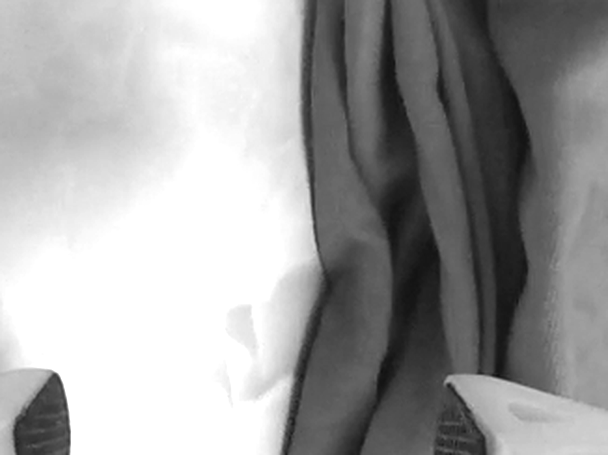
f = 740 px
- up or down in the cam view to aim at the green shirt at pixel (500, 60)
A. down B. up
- B
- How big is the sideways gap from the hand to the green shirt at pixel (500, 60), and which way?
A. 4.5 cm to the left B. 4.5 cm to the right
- B
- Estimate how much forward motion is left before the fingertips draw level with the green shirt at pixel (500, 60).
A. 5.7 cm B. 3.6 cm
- A
